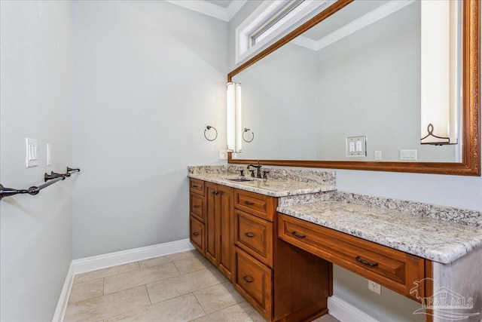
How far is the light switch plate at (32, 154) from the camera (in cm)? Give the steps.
Edges: (31, 138), (31, 167)
Real size ≈ 12.5 cm
Apparent size = 167 - 138 = 29 px
Focal length ≈ 230 px
Distance = focal length · real size / apparent size = 230 · 12.5 / 29 = 99.1 cm
